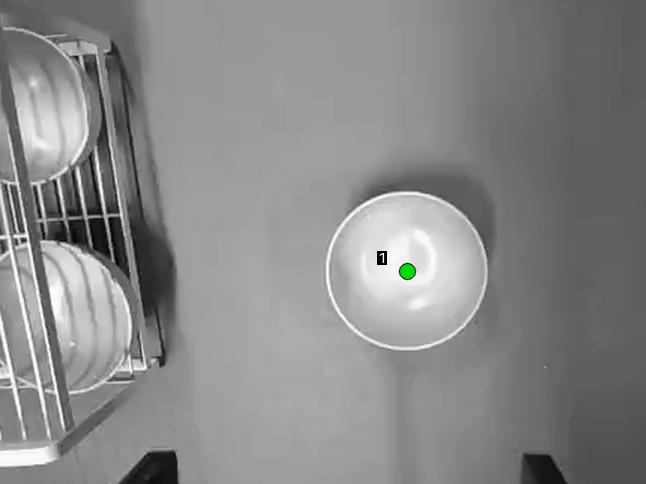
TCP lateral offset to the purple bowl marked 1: Right 23 mm
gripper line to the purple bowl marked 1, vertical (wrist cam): Up 6 mm
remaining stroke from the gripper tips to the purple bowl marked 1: 377 mm
